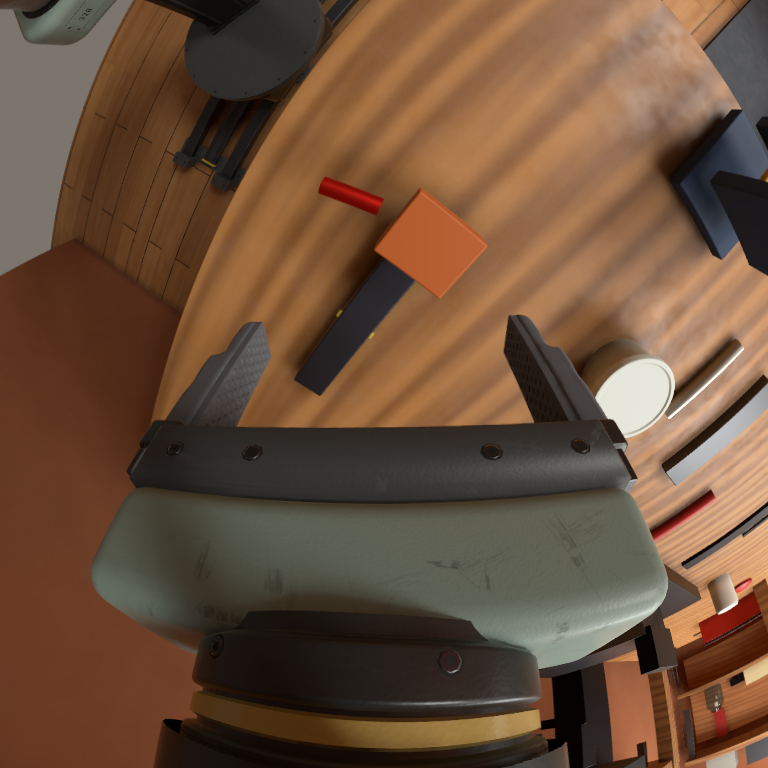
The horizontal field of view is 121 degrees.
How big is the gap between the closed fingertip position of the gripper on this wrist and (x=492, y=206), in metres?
0.197

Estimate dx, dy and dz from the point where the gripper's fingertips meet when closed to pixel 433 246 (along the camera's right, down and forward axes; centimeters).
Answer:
(3.4, -7.4, 7.8)

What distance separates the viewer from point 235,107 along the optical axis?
88.3cm

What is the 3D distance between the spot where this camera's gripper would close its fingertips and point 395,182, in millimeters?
186

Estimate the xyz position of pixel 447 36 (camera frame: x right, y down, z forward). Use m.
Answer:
(0.051, -0.280, 0.193)

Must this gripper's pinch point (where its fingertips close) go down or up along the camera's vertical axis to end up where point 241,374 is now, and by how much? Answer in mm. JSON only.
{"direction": "down", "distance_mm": 18}

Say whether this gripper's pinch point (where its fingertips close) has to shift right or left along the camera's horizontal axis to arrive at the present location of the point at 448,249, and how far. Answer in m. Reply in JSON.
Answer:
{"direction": "right", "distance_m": 0.045}

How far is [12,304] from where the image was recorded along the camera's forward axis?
80.8cm

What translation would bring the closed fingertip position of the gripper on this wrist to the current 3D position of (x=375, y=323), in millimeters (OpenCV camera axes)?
(-8, -34, 169)

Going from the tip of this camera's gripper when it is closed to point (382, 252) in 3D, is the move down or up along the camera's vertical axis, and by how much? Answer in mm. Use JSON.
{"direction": "up", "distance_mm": 71}

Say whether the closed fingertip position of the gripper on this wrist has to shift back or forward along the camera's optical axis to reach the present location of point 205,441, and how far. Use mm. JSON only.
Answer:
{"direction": "back", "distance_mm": 86}

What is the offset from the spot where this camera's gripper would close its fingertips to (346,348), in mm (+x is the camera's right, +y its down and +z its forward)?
(-37, -12, 188)

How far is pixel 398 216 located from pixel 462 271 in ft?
0.198

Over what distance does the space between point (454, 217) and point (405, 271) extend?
53 millimetres

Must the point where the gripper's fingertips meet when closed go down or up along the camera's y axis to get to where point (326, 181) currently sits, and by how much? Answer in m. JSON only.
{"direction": "up", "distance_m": 0.118}

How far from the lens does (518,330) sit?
14.1 cm

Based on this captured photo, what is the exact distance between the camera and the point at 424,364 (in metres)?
0.376

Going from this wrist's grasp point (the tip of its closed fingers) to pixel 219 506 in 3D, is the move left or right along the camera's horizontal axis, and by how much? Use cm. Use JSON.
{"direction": "left", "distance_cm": 3.2}

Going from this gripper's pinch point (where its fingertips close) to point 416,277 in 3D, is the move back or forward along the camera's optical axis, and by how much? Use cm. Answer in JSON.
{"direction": "forward", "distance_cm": 9.2}
